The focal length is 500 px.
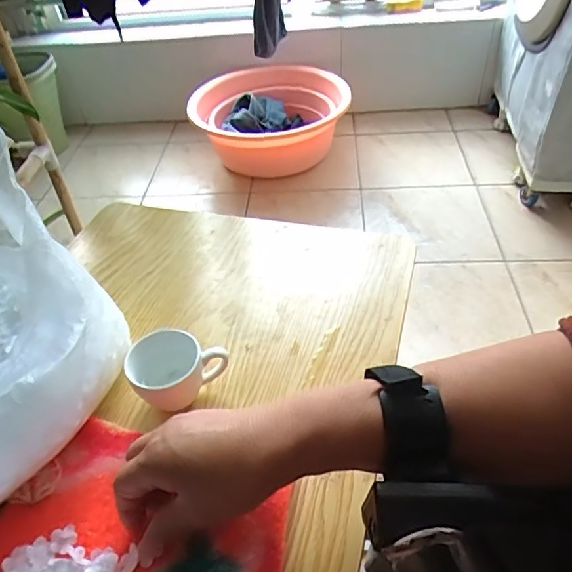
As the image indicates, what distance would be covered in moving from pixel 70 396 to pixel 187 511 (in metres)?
0.114

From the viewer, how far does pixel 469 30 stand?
61.22 inches

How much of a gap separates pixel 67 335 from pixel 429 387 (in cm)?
23.3

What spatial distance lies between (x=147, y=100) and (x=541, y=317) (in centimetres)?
132.5

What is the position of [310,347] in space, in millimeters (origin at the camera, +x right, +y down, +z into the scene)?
(22, 56, 449)

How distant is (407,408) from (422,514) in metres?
0.056

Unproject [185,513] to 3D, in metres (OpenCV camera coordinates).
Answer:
(-0.059, 0.133, 0.290)

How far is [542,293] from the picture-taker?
1064mm

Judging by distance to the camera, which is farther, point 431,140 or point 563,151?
point 431,140

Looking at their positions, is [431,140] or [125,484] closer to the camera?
[125,484]

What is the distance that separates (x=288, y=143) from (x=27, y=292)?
1.002 m

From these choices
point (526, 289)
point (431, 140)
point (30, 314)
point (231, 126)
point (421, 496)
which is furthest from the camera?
point (431, 140)

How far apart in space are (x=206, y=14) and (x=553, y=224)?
106.1 centimetres

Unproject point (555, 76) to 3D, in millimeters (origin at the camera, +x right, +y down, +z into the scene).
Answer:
(566, -440, 1041)

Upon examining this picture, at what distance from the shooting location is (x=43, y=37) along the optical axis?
1634mm

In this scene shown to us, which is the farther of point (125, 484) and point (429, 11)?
point (429, 11)

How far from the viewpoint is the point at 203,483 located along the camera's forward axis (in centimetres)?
27.8

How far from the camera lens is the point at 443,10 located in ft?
5.078

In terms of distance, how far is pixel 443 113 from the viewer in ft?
5.196

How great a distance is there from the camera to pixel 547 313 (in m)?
1.014

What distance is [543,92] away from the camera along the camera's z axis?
1.115 metres

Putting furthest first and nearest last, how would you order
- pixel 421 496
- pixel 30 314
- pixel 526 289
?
1. pixel 526 289
2. pixel 30 314
3. pixel 421 496

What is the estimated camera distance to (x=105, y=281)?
542 mm
